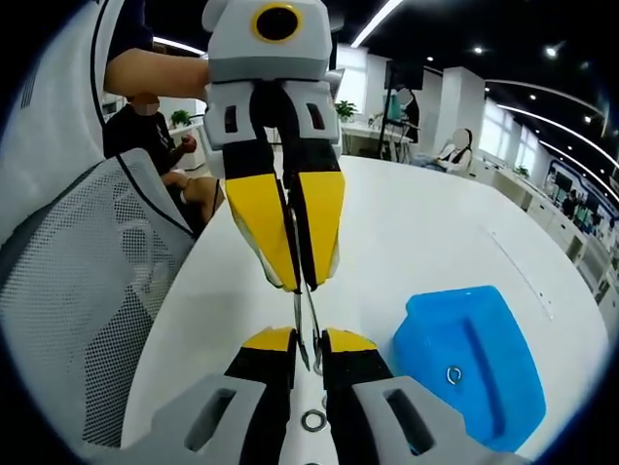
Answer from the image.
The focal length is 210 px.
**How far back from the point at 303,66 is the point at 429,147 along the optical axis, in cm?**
371.5 centimetres

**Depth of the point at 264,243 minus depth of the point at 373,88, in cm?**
-328.2 centimetres

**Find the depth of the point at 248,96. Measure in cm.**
9.9 centimetres

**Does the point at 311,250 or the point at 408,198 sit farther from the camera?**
the point at 408,198

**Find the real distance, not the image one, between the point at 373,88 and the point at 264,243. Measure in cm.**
463.7 centimetres

